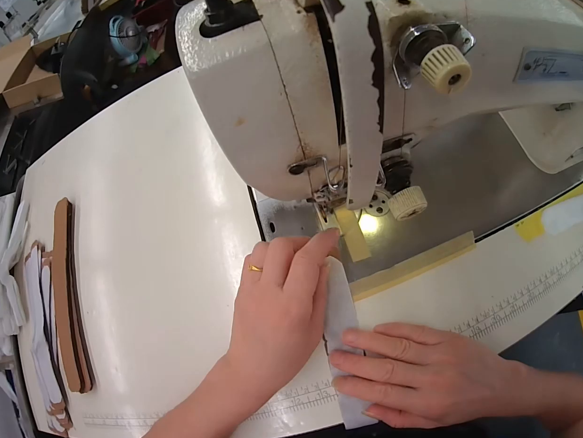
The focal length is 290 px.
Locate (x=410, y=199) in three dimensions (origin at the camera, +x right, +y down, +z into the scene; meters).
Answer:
(0.059, -0.010, 0.137)

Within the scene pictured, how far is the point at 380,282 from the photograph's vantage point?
0.253 meters

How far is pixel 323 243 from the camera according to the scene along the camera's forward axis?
0.218 meters

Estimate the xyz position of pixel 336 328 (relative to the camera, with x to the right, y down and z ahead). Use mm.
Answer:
(39, 97, 244)

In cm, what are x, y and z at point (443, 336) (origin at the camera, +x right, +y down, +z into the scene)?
(12.6, 9.9, 20.4)

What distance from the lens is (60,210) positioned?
1.159ft

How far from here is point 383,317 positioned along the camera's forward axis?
0.241 m

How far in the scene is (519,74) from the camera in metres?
0.092

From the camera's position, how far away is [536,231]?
23.3 centimetres

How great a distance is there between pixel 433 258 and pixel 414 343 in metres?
0.087

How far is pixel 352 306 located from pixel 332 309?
1.8 cm

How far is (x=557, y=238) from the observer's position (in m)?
0.224

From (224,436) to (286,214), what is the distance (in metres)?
0.224

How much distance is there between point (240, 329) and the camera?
214mm

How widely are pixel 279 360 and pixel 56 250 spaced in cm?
37.8

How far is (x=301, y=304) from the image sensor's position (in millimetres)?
195
